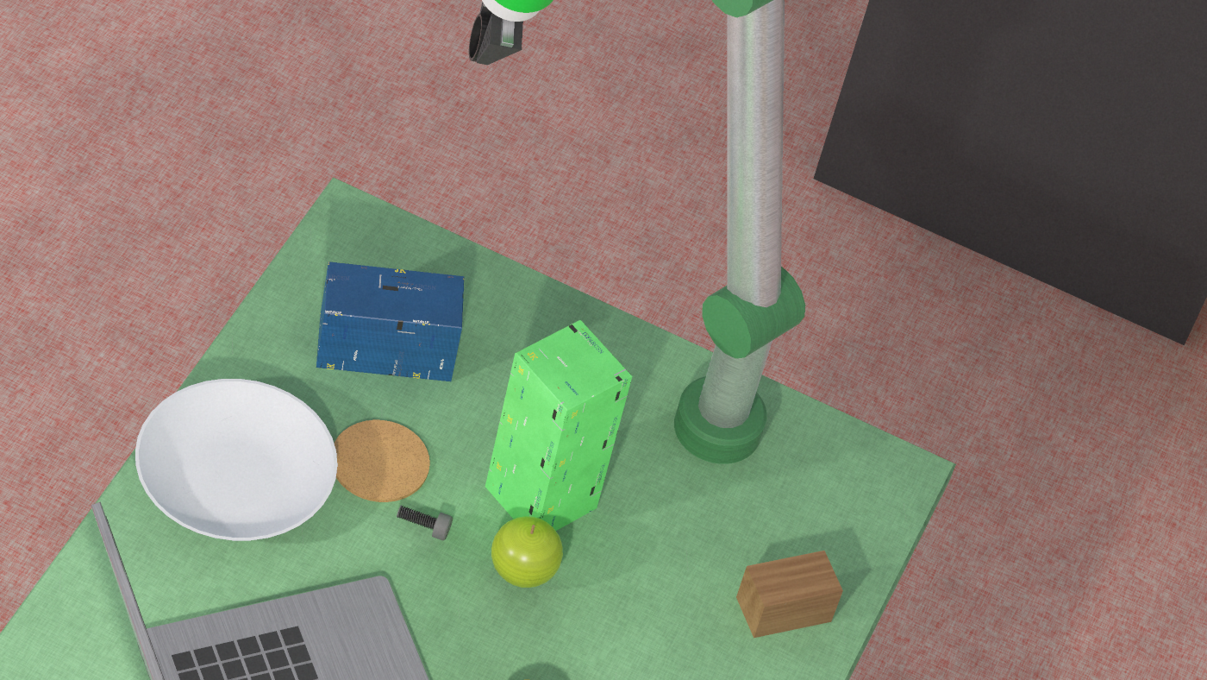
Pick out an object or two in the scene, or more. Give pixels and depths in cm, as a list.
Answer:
- box (558, 427): 283.5 cm
- bowl (236, 459): 295.8 cm

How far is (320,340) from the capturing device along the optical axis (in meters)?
3.010

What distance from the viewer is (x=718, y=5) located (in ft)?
8.916

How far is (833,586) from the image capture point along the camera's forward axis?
2.920 metres

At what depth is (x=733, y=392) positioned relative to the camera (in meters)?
2.988

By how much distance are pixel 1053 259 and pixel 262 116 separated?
3.188ft

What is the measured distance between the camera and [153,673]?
2567 millimetres

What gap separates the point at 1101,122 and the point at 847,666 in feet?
3.809

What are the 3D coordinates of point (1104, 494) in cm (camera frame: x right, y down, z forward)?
(58.3, 17.9, 392.1)

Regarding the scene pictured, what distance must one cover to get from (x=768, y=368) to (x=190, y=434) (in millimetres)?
1143

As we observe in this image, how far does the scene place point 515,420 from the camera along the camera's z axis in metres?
2.890

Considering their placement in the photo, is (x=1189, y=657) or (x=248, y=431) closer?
(x=248, y=431)

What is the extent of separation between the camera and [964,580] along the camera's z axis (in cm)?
380.9

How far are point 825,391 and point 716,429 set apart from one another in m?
0.939

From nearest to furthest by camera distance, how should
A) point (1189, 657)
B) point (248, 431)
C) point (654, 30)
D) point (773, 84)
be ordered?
point (773, 84) < point (248, 431) < point (1189, 657) < point (654, 30)

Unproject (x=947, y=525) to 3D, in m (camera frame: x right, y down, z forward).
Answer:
(0.393, 0.212, 3.854)

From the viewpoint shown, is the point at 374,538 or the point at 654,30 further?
the point at 654,30

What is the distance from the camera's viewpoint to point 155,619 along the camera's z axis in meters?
2.845
